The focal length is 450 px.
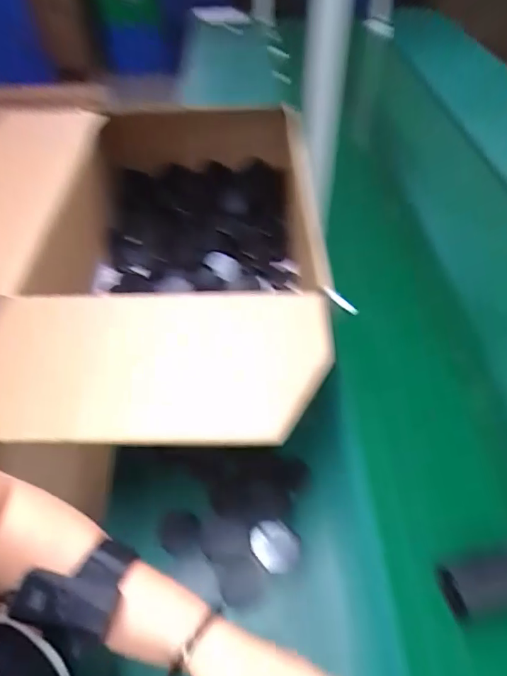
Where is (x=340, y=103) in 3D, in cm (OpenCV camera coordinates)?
(26.4, -71.0, 135.5)

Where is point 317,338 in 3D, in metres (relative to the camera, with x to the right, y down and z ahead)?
(0.086, 0.000, 0.600)

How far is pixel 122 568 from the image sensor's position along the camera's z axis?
34.1 centimetres

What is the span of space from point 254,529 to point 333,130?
4.393 feet

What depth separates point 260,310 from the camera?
560 mm

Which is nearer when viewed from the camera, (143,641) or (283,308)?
(143,641)

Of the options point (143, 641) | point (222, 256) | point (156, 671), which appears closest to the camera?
point (143, 641)

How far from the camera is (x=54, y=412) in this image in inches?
27.60

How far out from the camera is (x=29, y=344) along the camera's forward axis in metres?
0.614

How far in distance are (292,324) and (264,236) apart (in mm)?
402

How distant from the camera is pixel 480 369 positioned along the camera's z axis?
118.6cm

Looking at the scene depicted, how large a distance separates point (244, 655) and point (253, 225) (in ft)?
2.480

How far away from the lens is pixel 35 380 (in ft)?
2.170

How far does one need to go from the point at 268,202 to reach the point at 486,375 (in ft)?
2.447

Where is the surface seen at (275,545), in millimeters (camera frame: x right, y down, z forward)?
(26, 252, 546)

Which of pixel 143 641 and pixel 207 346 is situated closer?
pixel 143 641

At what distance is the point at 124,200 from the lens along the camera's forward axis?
0.972 metres

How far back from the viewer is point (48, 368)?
64.9 cm

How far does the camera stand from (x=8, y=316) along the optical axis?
572mm

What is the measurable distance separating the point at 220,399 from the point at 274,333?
0.556ft

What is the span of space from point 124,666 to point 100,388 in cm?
35.6

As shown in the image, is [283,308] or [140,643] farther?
[283,308]

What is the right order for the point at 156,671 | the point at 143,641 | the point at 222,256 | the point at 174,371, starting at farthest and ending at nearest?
the point at 222,256
the point at 174,371
the point at 156,671
the point at 143,641
